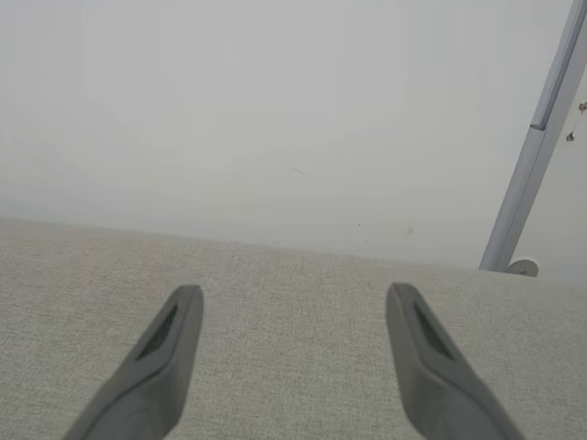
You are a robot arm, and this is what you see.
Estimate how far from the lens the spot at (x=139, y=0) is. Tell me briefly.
46.1 cm or so.
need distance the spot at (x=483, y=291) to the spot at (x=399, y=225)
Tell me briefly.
Around 18.9 cm.
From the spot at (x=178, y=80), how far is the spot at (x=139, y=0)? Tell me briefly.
They're about 8.8 cm apart.
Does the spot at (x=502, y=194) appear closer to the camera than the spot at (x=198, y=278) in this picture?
No.
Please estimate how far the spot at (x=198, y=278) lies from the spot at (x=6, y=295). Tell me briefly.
My estimate is 14.2 cm.
